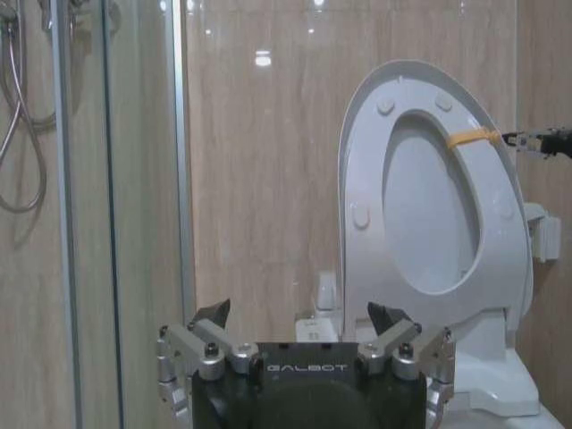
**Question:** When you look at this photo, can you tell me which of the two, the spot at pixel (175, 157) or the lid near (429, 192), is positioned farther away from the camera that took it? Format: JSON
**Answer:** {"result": "spot at pixel (175, 157)"}

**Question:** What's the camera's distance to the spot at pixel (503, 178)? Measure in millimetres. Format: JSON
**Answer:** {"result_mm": 604}

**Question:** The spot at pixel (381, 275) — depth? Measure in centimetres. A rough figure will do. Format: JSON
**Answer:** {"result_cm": 57}

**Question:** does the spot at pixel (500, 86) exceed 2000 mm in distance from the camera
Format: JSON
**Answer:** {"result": false}

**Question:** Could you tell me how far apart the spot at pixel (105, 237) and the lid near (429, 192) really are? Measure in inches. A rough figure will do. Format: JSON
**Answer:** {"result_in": 26}

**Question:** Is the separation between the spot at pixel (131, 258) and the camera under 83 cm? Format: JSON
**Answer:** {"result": true}

